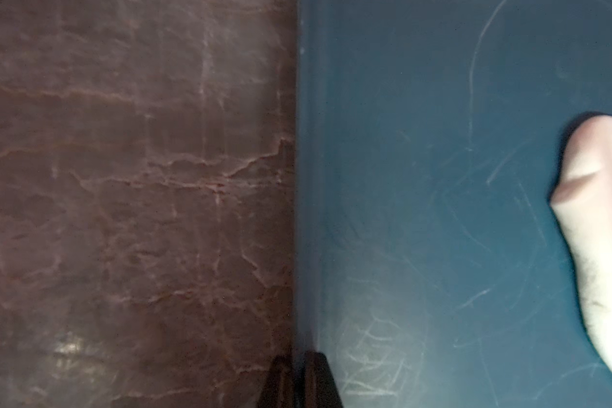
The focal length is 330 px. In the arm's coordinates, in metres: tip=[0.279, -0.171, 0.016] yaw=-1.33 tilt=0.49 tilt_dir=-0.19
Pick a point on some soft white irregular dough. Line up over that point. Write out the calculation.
Soft white irregular dough: at (602, 202)
Where the gripper would land: (297, 365)
Error right in the picture ≈ 0.097 m
Error up in the picture ≈ 0.044 m
Picture right, in the arm's axes = (cos(yaw), sin(yaw)) = (cos(-1.33), sin(-1.33)) = (0.238, -0.971)
Picture up, in the arm's axes = (-sin(yaw), cos(yaw)) = (0.971, 0.238)
Move = error right · picture right + error up · picture up = 0.097 · (0.238, -0.971) + 0.044 · (0.971, 0.238) = (0.066, -0.084) m
New position = tip + move = (0.279, -0.171) + (0.066, -0.084) = (0.345, -0.255) m
Distance to move = √(0.066² + (-0.084)²) = 0.107 m
Lined up before the move (within 0.02 m)? 0.107 ≥ 0.02, so no
